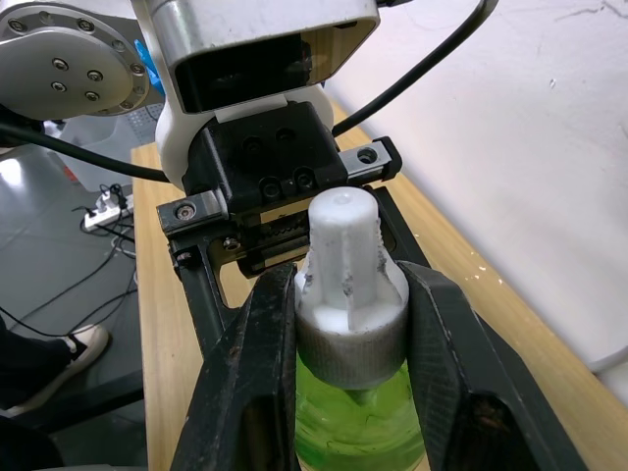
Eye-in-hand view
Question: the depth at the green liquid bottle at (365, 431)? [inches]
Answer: 3.8 in

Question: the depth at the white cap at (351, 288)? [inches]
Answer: 3.0 in

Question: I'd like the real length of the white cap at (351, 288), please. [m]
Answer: 0.043 m

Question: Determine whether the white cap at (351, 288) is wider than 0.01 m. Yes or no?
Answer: Yes

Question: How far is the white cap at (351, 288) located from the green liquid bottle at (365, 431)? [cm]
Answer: 4.4 cm

